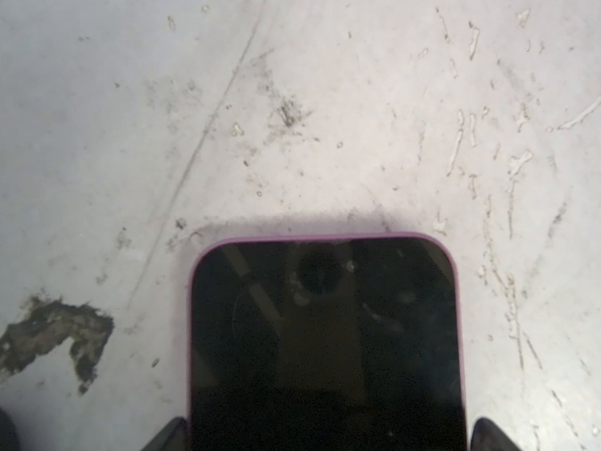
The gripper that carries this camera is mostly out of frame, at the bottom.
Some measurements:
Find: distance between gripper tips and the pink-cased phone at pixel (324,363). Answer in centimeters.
Close to 2.0 centimeters.
